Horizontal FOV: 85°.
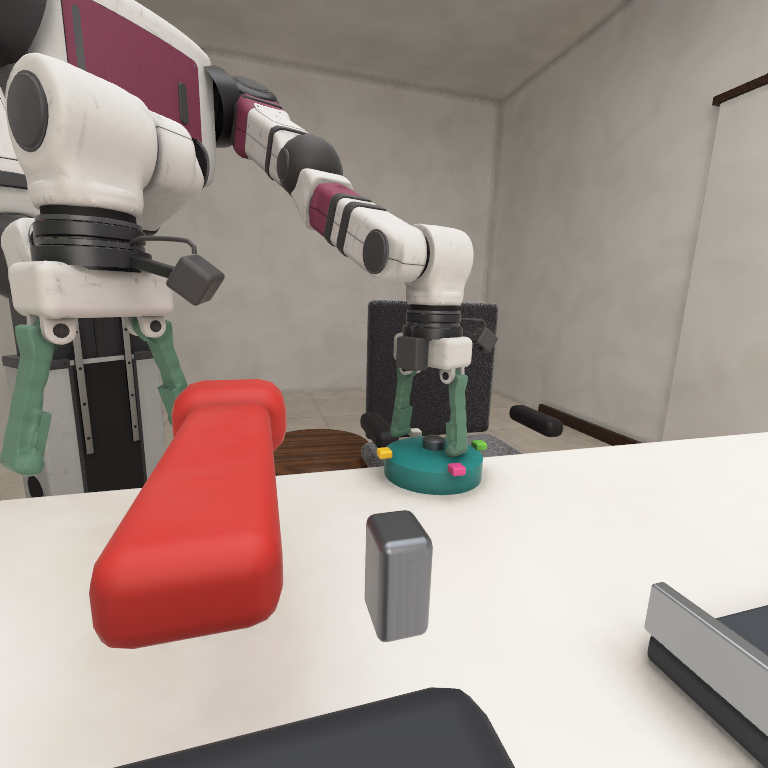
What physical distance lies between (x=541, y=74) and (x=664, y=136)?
163.9 centimetres

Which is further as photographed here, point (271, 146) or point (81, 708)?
point (271, 146)

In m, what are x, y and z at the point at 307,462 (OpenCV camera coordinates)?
(-0.251, 0.257, 1.361)

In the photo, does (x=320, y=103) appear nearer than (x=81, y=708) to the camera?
No

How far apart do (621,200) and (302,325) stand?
9.375ft

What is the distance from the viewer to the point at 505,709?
220 mm

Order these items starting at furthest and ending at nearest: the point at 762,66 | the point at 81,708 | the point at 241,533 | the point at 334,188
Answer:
the point at 762,66, the point at 334,188, the point at 81,708, the point at 241,533

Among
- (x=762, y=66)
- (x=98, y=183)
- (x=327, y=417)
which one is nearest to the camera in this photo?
(x=98, y=183)

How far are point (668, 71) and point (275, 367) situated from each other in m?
3.69

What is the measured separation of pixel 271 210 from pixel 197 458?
415.5cm

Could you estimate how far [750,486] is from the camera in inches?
19.86

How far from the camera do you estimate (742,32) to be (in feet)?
7.03

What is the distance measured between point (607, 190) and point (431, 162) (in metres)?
1.84

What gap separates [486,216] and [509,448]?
3823 millimetres

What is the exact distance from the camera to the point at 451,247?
1.439ft

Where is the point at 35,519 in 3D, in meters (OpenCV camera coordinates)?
(-0.324, 0.126, 0.386)

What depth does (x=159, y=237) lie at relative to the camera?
275mm

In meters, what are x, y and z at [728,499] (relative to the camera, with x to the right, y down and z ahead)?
(0.389, 0.130, 0.469)

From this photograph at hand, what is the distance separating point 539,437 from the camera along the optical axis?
3093 millimetres

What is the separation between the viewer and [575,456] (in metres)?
0.59

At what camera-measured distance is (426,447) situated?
0.50 meters

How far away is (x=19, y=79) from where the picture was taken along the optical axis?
244mm

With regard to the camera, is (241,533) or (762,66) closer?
(241,533)
